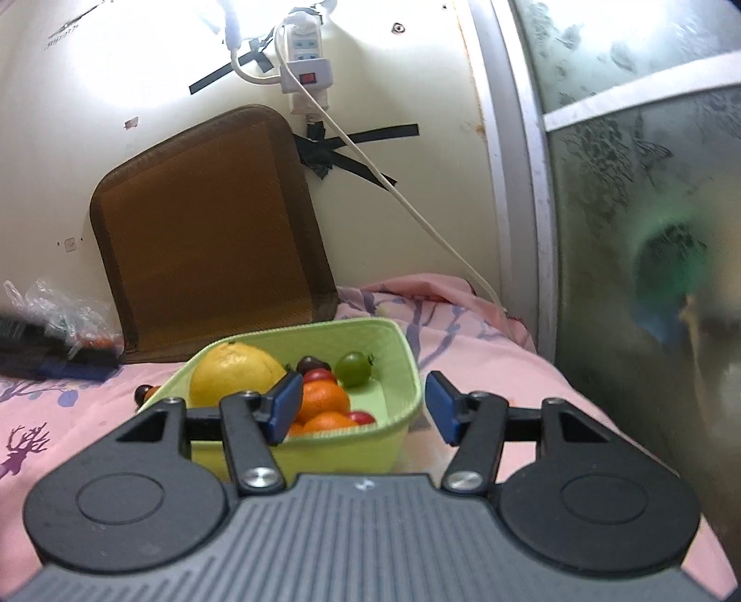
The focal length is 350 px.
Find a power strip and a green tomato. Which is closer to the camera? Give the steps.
Power strip: pixel (308, 59), depth ≈ 37.3 cm
Green tomato: pixel (353, 367), depth ≈ 28.7 cm
Depths: 28.7 < 37.3
Closer: green tomato
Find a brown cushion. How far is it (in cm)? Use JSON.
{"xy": [209, 231], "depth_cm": 46.9}
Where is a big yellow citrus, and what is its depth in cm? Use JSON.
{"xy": [234, 372], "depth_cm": 18.5}
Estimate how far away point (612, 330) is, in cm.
32.5
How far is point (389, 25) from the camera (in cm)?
42.0
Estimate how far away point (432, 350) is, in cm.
32.2
